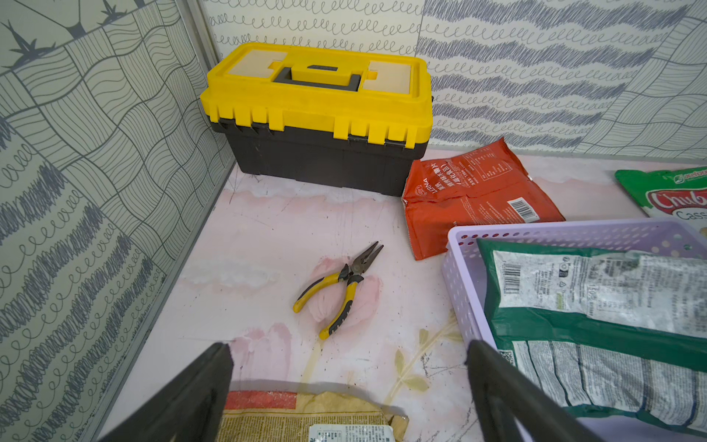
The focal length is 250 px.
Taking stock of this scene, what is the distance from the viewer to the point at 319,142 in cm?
38.6

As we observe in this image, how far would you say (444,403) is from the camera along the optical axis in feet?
0.93

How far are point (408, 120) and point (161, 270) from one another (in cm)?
45.0

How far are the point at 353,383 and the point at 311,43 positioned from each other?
0.52 m

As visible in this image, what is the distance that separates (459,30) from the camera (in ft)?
1.42

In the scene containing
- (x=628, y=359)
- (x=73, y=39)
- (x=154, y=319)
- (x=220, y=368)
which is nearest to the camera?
(x=220, y=368)

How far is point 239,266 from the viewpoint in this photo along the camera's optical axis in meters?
0.38

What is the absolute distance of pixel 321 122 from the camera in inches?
14.38

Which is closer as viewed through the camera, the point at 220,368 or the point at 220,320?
the point at 220,368

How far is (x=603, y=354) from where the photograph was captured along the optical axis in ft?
1.02

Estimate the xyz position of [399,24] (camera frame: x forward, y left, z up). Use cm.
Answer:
(43.2, -8.9, 31.1)

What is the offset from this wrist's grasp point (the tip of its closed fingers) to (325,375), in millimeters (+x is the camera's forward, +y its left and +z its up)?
(205, 29, -131)

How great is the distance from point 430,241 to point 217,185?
46.6cm

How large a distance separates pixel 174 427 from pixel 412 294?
329 mm

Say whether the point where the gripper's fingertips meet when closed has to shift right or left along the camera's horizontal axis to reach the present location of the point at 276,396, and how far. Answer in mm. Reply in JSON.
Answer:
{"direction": "left", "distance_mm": 80}

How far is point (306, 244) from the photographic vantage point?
1.340 feet

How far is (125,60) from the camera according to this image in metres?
0.32

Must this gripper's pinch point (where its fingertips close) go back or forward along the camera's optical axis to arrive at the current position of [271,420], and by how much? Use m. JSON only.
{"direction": "forward", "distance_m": 0.163}

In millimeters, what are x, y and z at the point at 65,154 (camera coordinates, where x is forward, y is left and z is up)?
(263, 302, 60)

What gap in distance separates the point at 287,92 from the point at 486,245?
0.34 meters

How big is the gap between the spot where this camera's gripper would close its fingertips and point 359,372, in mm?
244

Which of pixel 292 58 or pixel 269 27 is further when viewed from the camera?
pixel 269 27

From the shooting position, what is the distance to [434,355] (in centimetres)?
31.3

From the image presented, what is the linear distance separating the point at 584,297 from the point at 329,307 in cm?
33.3

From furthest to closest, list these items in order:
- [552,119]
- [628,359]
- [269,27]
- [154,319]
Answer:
[552,119] → [269,27] → [154,319] → [628,359]

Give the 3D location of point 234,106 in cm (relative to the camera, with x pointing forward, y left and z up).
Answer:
(37.2, 17.2, 15.3)

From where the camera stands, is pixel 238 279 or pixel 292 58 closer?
pixel 238 279
